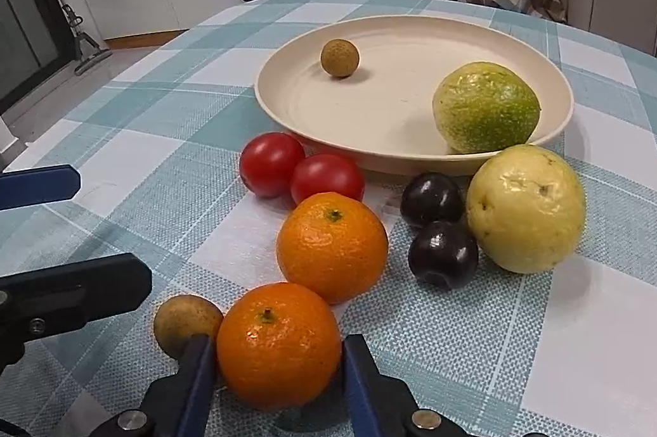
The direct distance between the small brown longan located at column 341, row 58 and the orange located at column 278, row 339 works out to 8 inches.
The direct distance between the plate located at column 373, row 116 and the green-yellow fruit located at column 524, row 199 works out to 5 inches.
